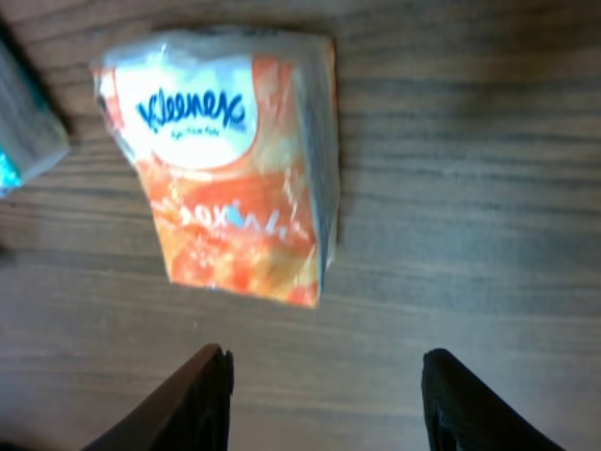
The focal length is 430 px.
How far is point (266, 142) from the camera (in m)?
0.094
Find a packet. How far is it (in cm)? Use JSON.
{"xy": [216, 96], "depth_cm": 9.0}
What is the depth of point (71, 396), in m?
0.306
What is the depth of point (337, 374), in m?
0.198
